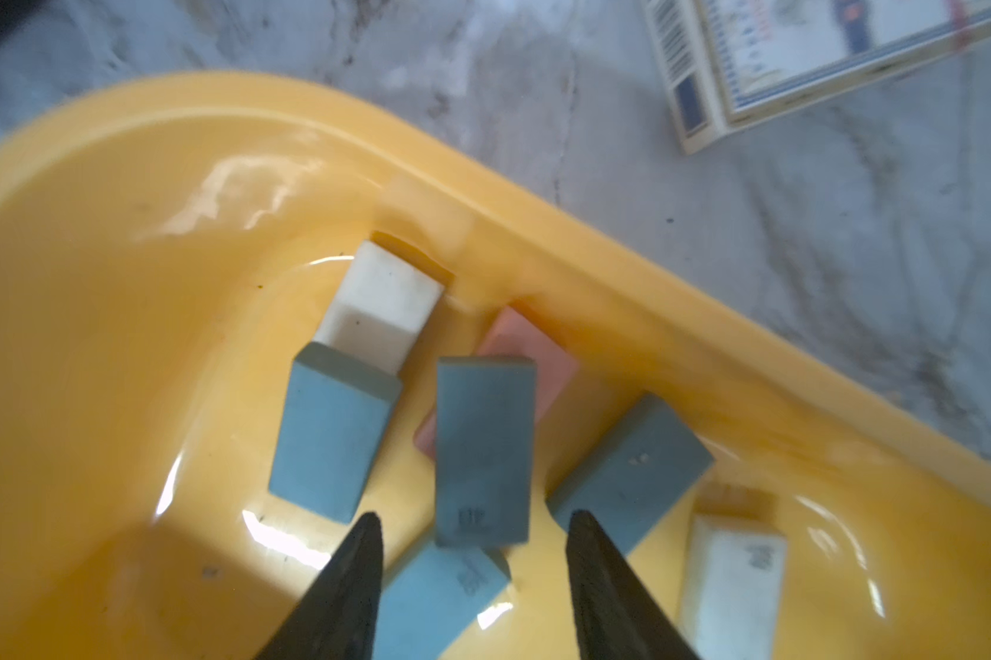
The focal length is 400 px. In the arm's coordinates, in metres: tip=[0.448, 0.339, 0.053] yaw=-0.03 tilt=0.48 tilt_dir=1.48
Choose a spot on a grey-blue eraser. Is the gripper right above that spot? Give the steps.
Grey-blue eraser: pixel (482, 452)
Where the gripper would land: (479, 526)
Offset right in the picture: about 0.000 m
Offset up in the picture: about 0.017 m
Picture right, in the arm's axes = (cos(yaw), sin(yaw)) = (cos(-0.03), sin(-0.03)) = (1.000, -0.030)
Picture up, in the arm's axes = (-sin(yaw), cos(yaw)) = (0.030, 1.000)
Move = offset right * picture right + offset up * picture up = 0.000 * (1.000, -0.030) + 0.017 * (0.030, 1.000) = (0.001, 0.017) m
Goal = tip + move = (0.448, 0.339) + (0.001, 0.017) = (0.449, 0.356) m
Length of the move = sqrt(0.001^2 + 0.017^2) = 0.017 m
Lined up (within 0.02 m)? 0.017 < 0.02, so yes
